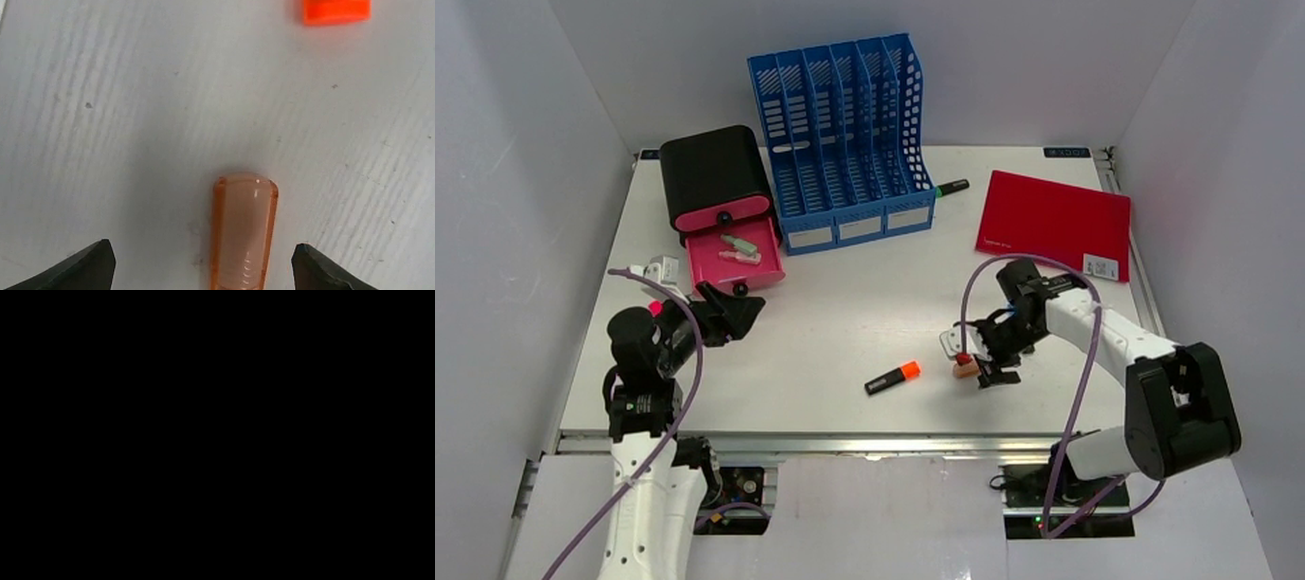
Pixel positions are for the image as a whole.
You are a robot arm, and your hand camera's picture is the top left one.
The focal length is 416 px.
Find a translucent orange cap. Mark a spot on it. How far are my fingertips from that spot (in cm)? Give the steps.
Where the fingertips would meet: at (201, 252), depth ~ 14.9 cm
Translucent orange cap: at (243, 275), depth ~ 17.9 cm
Forward = object depth - fingertip depth = 17.9 - 14.9 = 3.0 cm
Right of the fingertips ~ 1.6 cm
Down from the fingertips ~ 1.3 cm
Total distance = sqrt(forward**2 + right**2 + down**2) = sqrt(3.0**2 + 1.6**2 + 1.3**2) = 3.6 cm
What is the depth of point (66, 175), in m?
0.173
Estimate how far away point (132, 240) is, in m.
0.181
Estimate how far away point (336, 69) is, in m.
0.170
